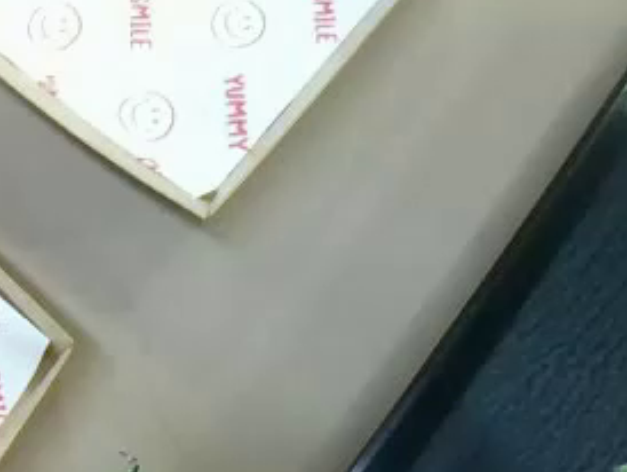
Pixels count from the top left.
Q: How far is the surface at (371, 67) from me, looking through this camera? Answer in mm. A rough figure will do. Leave out the unit.
A: 274
Q: I'd like the distance from the camera to the surface at (387, 207). Answer in mm. A rough figure will do. Leave out the unit.
A: 264
Q: Please estimate how far the surface at (502, 411) lies from the surface at (328, 266). Answer in mm. A rough figure will do. Leave out the unit.
A: 70
Q: the depth at the surface at (422, 207)? Answer in mm. A rough figure will do. Leave out the unit.
A: 265
Q: If I'm looking through this camera, how far away is the surface at (502, 411)? Answer in mm. A rough figure will do. Leave out the unit.
A: 248
Q: Using depth, how far is the surface at (44, 51) from the surface at (422, 207)? Answer in mm. A rough figure will do. Leave out the unit.
A: 136
